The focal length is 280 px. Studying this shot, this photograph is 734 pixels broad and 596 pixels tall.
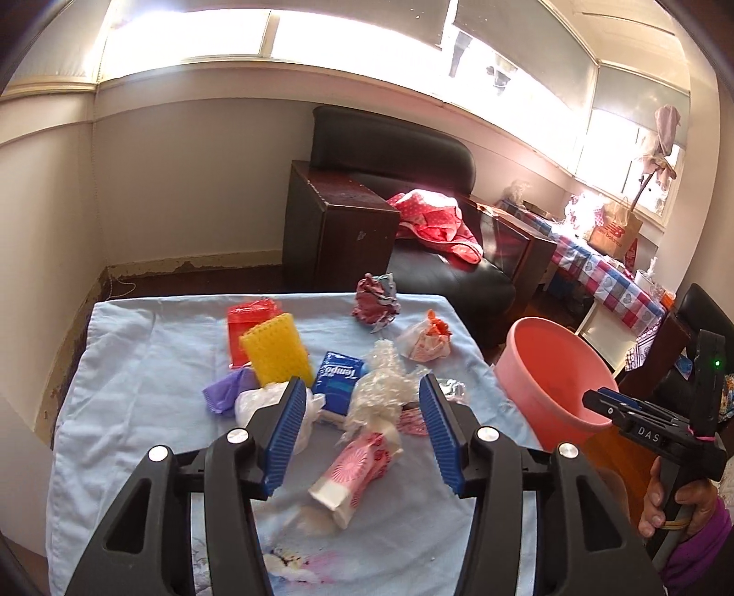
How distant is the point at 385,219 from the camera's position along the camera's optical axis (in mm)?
623

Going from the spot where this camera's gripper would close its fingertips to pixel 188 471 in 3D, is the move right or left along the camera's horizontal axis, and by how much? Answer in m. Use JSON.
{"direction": "left", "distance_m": 0.050}

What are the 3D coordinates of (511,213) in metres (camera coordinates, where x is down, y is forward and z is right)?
(-0.653, 1.618, 0.976)

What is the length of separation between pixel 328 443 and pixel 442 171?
4.076ft

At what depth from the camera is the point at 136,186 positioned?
82.3 cm

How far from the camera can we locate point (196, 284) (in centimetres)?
112.3

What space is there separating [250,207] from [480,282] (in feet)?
3.29

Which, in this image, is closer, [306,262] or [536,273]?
[306,262]

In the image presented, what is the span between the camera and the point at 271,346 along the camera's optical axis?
9.37 inches

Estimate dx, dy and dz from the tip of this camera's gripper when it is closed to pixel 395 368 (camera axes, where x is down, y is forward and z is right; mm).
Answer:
(16, 118, 28)

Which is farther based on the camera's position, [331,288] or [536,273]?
[536,273]

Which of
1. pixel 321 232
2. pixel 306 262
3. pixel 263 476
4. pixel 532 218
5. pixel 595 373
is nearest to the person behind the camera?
pixel 263 476

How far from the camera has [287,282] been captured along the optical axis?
1128mm

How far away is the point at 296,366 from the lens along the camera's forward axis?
25.3cm

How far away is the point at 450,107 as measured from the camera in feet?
3.52

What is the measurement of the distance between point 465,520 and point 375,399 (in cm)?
14.0

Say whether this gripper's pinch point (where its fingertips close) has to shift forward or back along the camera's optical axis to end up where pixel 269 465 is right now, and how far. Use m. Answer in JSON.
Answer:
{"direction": "back", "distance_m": 0.063}

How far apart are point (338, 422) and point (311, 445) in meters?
0.03

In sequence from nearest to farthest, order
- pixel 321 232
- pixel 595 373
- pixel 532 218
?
pixel 595 373
pixel 321 232
pixel 532 218

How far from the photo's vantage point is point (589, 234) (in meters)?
1.34

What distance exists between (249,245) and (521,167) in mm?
1784

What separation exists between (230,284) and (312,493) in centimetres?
118.5

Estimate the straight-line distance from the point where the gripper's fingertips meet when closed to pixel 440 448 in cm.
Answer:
5.5

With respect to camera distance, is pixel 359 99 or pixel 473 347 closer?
pixel 473 347

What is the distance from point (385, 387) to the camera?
0.22 metres

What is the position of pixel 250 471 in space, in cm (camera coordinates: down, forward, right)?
(4.3, 6.3, -3.1)

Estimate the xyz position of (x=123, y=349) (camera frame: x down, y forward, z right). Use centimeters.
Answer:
(4.3, 23.4, -27.7)
